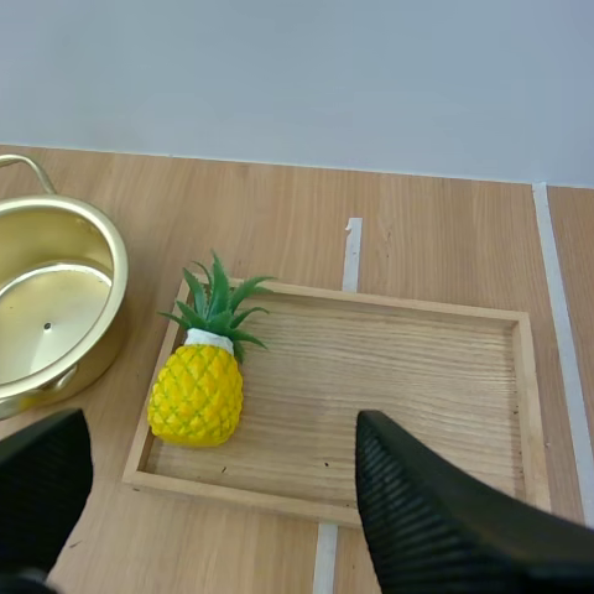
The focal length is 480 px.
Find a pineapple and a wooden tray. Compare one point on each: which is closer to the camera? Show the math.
Pineapple: at (196, 386), depth ≈ 28.6 cm
Wooden tray: at (410, 384), depth ≈ 34.0 cm
Compare the depths: 28.6 < 34.0
Closer to the camera: pineapple
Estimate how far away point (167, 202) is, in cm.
44.8
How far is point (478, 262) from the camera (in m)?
0.398
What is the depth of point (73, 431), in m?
0.108
